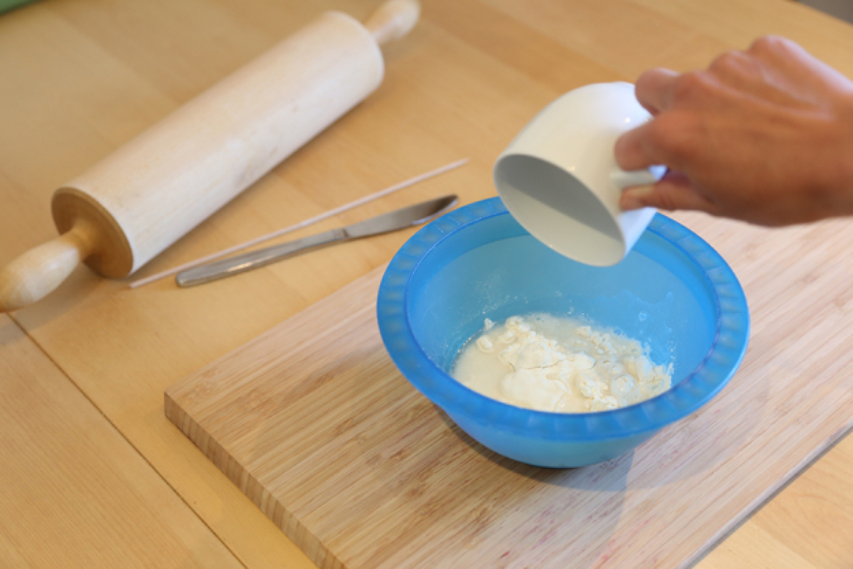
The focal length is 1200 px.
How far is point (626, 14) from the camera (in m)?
0.98
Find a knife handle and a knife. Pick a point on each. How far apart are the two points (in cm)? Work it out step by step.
Knife handle: pixel (257, 259), depth: about 76.2 cm
Knife: pixel (317, 242), depth: about 77.1 cm
Gap in the image plane: about 3.9 cm
Depth gap = 77.1 - 76.2 = 0.9 cm
Distance = sqrt(gap in the image plane^2 + depth gap^2) = sqrt(3.9^2 + 0.9^2) = 4.0 cm
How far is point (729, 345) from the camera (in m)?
0.58
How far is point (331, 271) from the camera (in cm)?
75.9
